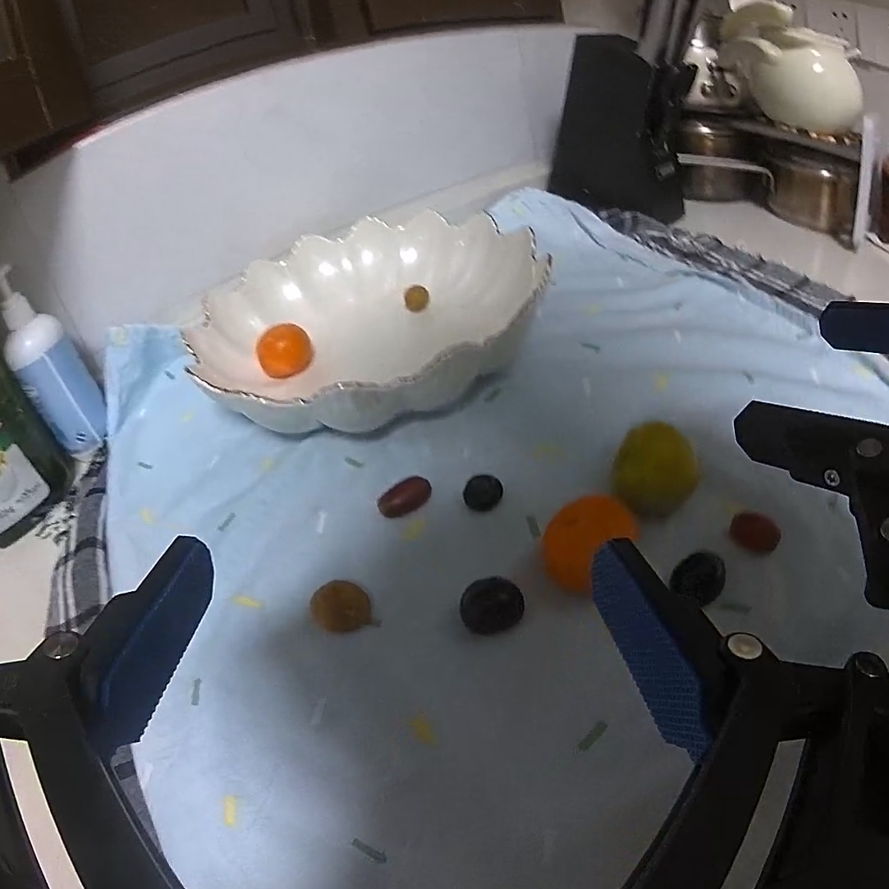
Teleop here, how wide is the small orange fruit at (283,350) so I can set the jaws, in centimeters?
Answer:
It's about 4.5 cm across.
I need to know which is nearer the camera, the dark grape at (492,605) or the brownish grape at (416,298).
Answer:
Pretty sure it's the dark grape.
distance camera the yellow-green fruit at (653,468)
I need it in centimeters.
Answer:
22.0 cm from the camera.
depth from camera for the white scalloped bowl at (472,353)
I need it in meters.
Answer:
Somewhere near 0.278 m.
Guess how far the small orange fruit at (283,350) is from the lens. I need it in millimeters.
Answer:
I'd say 386 mm.
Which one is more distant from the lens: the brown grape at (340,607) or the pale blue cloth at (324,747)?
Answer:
That's the brown grape.
